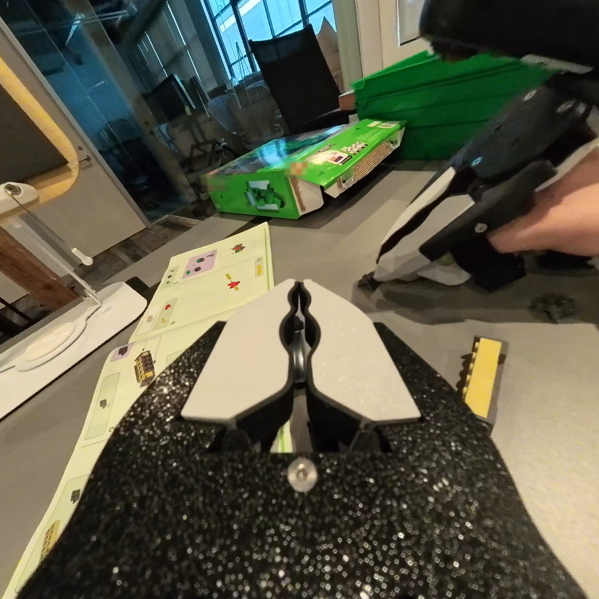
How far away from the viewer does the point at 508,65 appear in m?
0.281

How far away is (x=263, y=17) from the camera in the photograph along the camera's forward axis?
12.757 ft

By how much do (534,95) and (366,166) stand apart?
0.231 meters

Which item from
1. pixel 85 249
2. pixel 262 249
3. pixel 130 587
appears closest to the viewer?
pixel 130 587

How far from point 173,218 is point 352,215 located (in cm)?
356.8

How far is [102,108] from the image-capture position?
9.700ft

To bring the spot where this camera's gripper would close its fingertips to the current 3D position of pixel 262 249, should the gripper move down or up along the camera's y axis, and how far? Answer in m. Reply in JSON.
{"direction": "up", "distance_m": 0.062}

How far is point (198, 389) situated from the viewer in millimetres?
71

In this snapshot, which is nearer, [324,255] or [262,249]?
[324,255]

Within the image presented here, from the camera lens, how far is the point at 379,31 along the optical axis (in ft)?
10.473

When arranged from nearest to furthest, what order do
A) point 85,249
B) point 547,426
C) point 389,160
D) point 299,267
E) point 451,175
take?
1. point 547,426
2. point 451,175
3. point 299,267
4. point 389,160
5. point 85,249

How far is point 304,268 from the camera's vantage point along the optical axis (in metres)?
0.295

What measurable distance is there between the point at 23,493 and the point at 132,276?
1.056 feet

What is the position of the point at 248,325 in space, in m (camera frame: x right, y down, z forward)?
(-0.019, 0.010, 0.094)

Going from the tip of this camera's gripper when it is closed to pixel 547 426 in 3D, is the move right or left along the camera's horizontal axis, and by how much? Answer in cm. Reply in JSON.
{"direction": "right", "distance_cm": 12.4}

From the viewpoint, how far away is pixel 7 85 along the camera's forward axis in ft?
0.852

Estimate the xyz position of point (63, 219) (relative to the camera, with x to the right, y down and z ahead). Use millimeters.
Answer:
(-2632, -889, 2803)

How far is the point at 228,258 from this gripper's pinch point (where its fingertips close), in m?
0.256

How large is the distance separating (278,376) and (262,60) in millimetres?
1423

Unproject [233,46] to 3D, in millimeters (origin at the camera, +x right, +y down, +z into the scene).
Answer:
(-1118, -4312, 4280)

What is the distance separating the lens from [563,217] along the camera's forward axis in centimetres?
13.7

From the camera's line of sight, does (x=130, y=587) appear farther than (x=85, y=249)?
No

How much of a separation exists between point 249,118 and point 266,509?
434.4cm

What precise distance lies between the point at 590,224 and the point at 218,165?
4281 mm

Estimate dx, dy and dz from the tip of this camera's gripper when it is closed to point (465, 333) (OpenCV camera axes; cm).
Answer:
(11.5, 3.3, 3.1)

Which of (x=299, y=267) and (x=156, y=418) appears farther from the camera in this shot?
(x=299, y=267)

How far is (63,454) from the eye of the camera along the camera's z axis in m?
0.202
